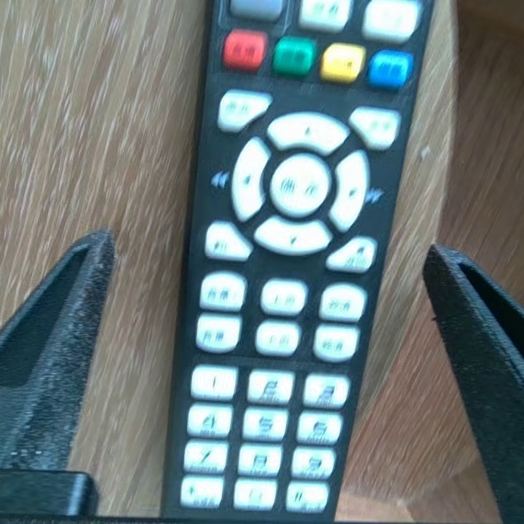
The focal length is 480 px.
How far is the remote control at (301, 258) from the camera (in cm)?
12.2
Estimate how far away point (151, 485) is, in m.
0.156
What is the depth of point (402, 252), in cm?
13.9
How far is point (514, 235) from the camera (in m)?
0.249
